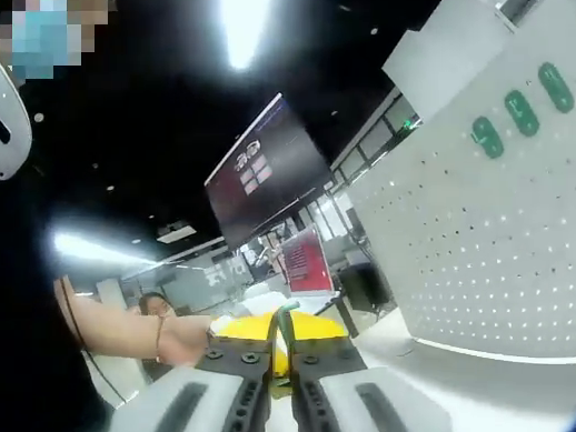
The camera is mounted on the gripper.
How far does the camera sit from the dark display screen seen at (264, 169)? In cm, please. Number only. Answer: 79.8
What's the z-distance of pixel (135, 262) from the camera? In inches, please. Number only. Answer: 191.4
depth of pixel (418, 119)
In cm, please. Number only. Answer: 315.7
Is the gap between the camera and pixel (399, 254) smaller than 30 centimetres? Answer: No.
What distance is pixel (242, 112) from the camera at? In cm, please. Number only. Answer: 251.2
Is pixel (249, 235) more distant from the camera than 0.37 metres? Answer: Yes.
